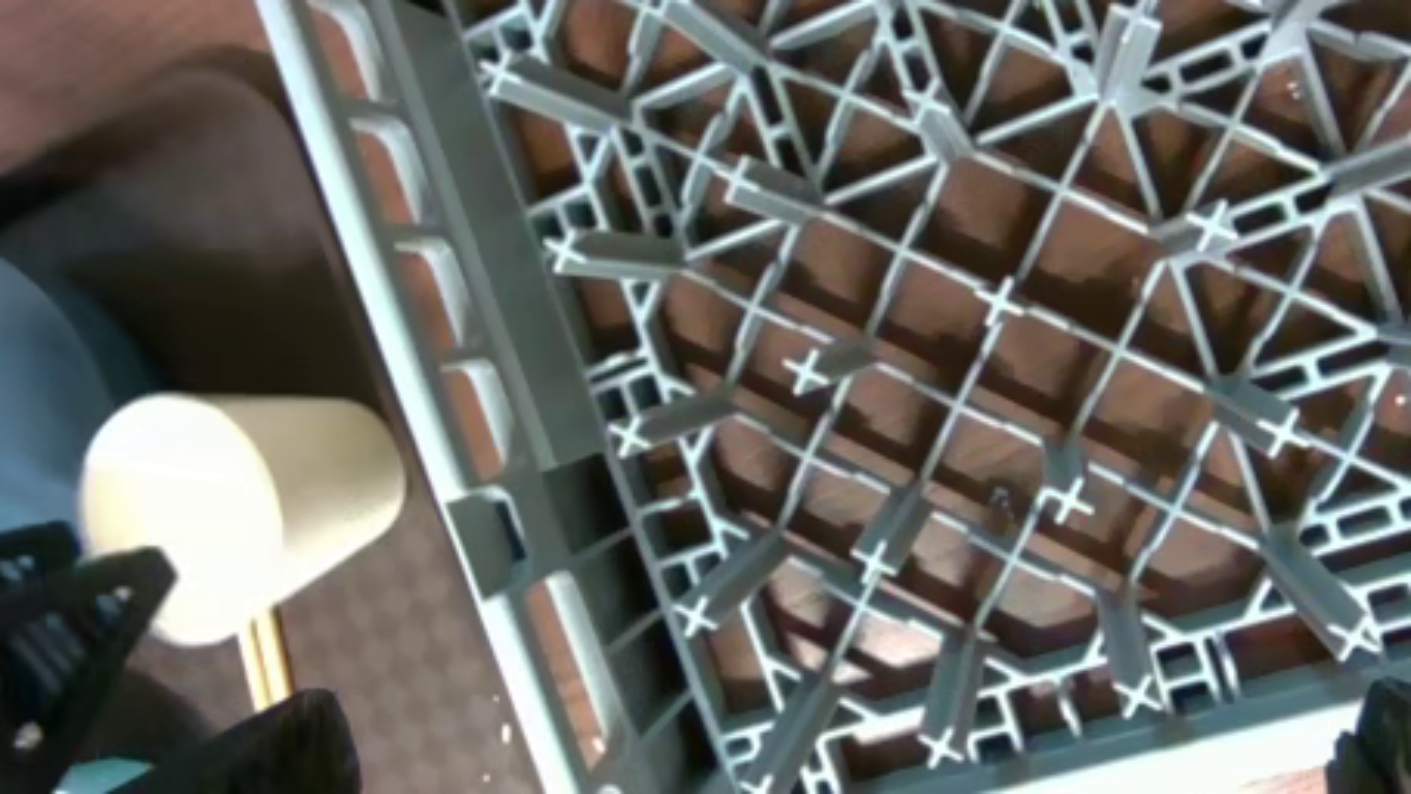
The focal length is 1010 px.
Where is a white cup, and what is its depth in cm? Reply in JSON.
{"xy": [252, 485], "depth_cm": 31.0}
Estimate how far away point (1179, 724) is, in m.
0.33
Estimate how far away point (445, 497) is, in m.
0.28
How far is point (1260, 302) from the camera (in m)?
0.32
